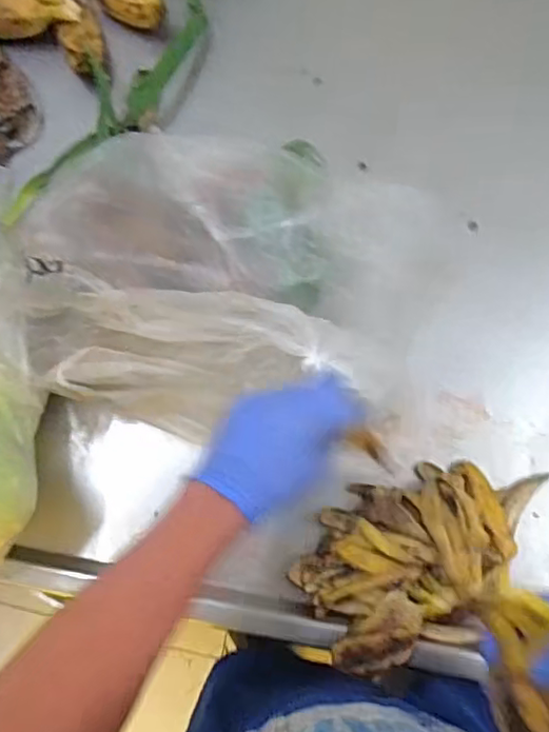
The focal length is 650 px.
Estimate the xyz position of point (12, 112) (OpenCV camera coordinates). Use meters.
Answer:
(-0.296, -0.281, 0.747)

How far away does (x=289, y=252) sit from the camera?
637 mm

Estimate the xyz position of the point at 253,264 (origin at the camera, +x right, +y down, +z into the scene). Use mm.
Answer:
(-21, -94, 636)

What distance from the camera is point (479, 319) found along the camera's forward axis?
72.3cm

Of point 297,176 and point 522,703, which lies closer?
point 522,703

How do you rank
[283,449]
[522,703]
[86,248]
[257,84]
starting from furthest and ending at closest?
[257,84] > [86,248] > [283,449] > [522,703]

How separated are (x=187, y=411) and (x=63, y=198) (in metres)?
0.227

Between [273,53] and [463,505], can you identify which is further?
[273,53]

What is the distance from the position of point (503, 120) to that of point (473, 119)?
3.2 cm

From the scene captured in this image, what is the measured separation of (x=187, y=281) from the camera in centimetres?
62.0

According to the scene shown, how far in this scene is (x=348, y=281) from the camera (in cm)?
64.3

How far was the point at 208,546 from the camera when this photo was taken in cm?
43.8

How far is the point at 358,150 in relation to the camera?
2.522 feet

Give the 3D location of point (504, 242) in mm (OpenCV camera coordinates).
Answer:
(249, -130, 739)

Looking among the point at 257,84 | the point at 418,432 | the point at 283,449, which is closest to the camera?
the point at 283,449

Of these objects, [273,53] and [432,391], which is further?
[273,53]

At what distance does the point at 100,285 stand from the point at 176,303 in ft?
0.224

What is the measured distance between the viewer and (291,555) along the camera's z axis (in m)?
0.680

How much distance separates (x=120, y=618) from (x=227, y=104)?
0.594 metres

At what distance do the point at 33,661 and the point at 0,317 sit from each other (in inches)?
13.60

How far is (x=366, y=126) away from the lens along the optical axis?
0.780 meters

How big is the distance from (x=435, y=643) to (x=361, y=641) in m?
0.076

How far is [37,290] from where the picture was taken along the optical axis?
577 mm
